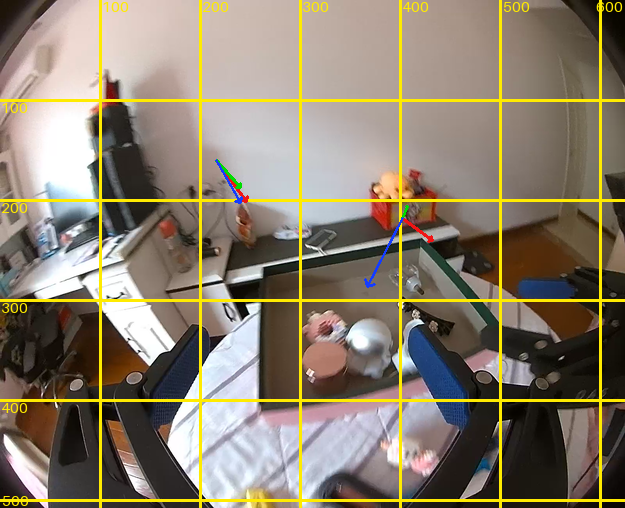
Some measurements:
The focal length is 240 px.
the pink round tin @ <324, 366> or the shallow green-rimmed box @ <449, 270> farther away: the shallow green-rimmed box
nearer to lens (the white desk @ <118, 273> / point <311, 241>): the white desk @ <118, 273>
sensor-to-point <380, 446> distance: 18 centimetres
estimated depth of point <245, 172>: 113 centimetres
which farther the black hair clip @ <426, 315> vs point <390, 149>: point <390, 149>
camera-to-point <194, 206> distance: 115 centimetres
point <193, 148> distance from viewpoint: 101 centimetres
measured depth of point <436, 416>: 19 centimetres
